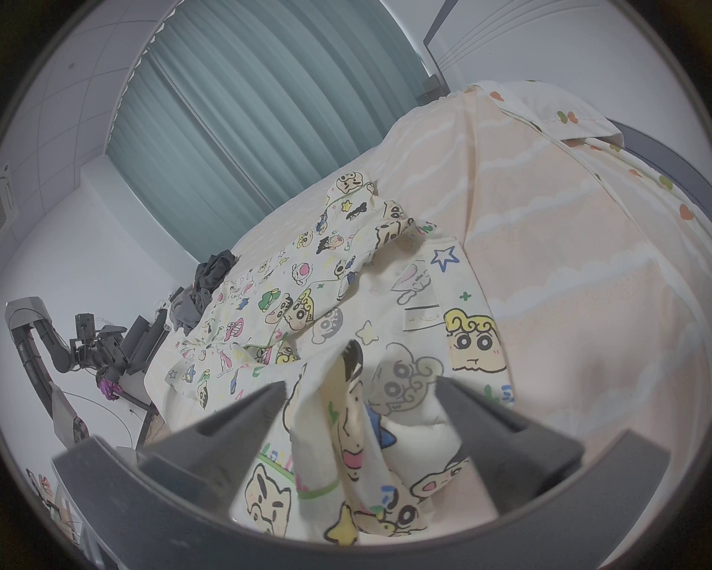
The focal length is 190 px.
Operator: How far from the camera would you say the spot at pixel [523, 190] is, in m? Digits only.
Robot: 0.135
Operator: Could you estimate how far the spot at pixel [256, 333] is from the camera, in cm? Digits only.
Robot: 25.1
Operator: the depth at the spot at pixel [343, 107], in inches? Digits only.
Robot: 43.1
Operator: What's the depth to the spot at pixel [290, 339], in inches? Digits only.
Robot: 7.7
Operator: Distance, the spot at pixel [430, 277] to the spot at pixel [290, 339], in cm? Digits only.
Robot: 15.1
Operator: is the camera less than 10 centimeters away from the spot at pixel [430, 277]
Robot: No.
